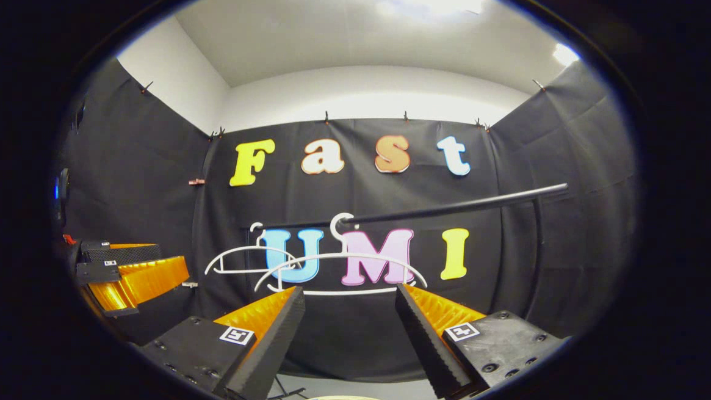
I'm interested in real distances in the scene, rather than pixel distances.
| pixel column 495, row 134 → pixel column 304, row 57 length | 2.078 metres. |
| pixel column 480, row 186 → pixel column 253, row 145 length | 1.364 metres. |
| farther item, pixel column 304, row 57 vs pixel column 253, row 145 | Pixel column 304, row 57. |
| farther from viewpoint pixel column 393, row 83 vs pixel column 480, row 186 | Pixel column 393, row 83. |
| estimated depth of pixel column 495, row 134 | 1.075 metres. |
